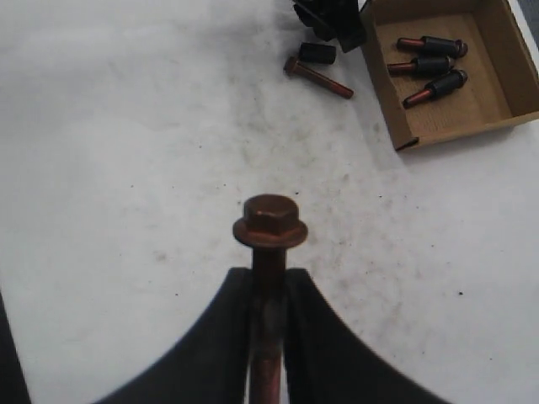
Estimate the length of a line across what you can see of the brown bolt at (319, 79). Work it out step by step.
True span ≈ 7.3 cm
Opposite edges: (286, 63), (352, 96)
Span in the image = √((352 - 286)² + (96 - 63)²) = 74 px
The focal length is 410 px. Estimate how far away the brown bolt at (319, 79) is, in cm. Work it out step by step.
Distance = focal length × true span / span in the image = 410 × 7.3 / 74 = 40.4 cm
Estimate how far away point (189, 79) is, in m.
0.388
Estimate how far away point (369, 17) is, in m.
0.404
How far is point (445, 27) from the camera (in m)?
0.457
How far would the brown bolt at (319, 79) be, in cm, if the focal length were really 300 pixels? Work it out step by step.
Distance = focal length × true span / span in the image = 300 × 7.3 / 74 = 29.6 cm
